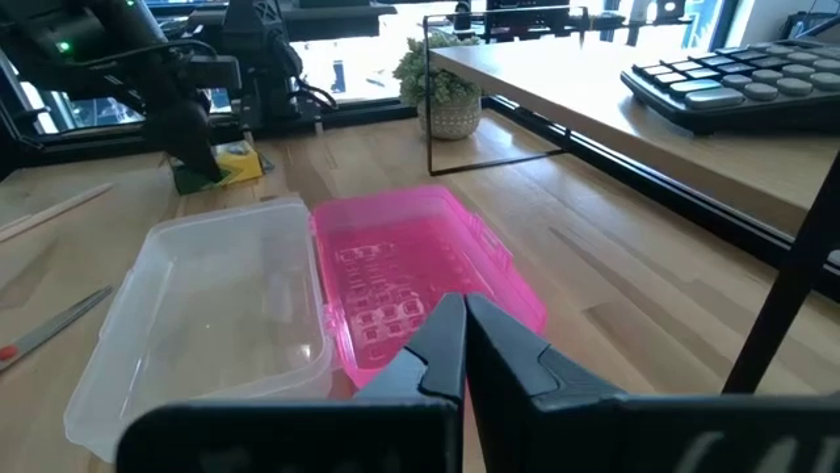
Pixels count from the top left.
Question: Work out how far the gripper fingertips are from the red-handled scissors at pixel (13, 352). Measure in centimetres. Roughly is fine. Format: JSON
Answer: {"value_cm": 34}

